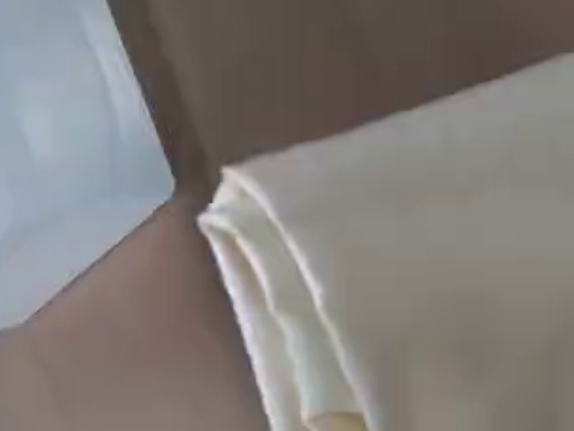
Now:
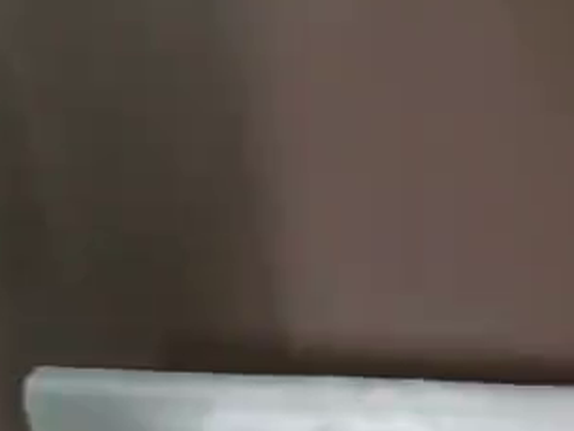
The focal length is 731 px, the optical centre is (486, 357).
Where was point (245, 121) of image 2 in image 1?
out of view
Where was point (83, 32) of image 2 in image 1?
out of view
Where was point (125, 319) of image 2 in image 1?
[464, 40]
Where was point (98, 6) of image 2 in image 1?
out of view
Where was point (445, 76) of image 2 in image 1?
out of view
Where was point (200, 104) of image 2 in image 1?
out of view
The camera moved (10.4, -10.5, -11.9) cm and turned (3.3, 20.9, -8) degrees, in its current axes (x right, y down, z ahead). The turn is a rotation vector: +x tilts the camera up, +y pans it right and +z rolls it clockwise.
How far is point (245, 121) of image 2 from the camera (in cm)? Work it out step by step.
In image 1: out of view, so can't triangulate
Depth by eye ≈ 38.2 cm
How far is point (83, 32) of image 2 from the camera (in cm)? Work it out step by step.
In image 1: out of view, so can't triangulate
Depth by eye ≈ 40.1 cm
